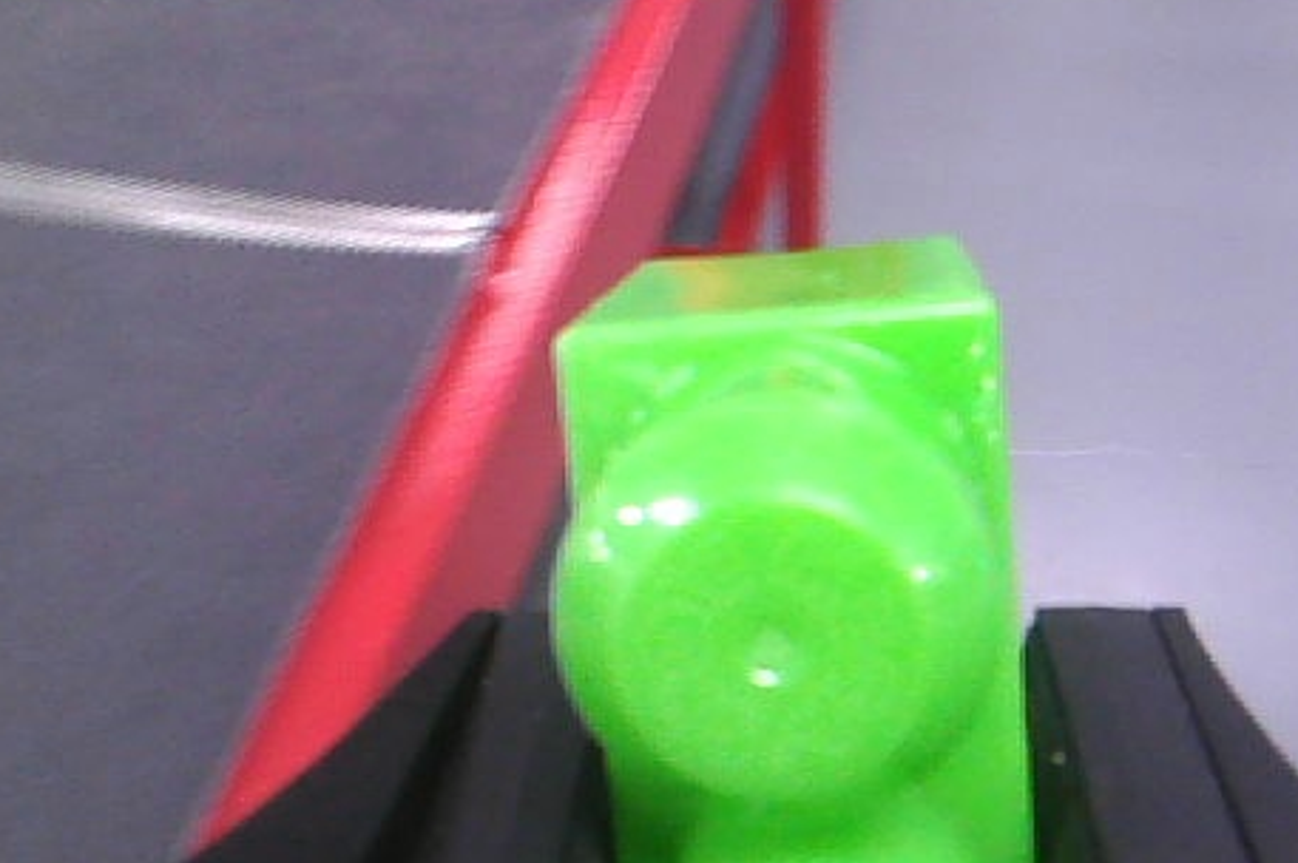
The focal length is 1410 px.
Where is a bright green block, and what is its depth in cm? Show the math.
Location: (788, 608)
Edge pixels: (567, 667), (1017, 634)
Span in pixels = √((1017 − 567)² + (667 − 634)²) = 451 px
Actual span ≈ 3.0 cm
Distance from the camera = focal length × actual span ÷ span in pixels = 1410 × 3.0 ÷ 451 = 9.4 cm
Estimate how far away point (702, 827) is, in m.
0.098
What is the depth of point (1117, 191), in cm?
187.0
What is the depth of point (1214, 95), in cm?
201.5
